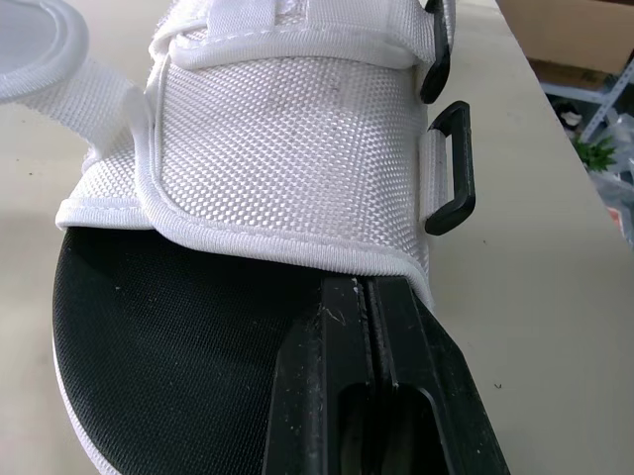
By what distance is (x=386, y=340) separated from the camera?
0.063 meters

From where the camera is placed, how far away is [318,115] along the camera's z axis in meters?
0.098

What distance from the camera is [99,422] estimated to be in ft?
0.280

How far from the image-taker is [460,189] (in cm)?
9.5

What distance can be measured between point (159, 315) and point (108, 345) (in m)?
0.014

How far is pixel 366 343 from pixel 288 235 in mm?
30

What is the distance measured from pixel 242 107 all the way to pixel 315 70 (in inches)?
0.84

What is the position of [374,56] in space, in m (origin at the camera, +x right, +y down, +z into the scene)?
(0.015, -0.049, 0.107)

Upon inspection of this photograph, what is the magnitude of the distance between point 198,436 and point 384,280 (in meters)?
0.052

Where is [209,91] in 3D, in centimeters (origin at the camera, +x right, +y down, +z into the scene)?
(-3.0, -3.9, 10.6)

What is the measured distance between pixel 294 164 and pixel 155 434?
0.067 m

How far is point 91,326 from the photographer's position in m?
0.098

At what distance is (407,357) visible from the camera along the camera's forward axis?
0.197ft

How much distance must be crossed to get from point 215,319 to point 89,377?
0.031 m

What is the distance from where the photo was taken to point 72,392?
88 mm

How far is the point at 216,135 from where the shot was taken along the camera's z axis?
9.9 cm

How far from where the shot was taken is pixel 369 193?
0.093 m

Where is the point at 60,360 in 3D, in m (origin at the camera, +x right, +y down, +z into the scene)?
(-0.062, 0.030, 0.092)
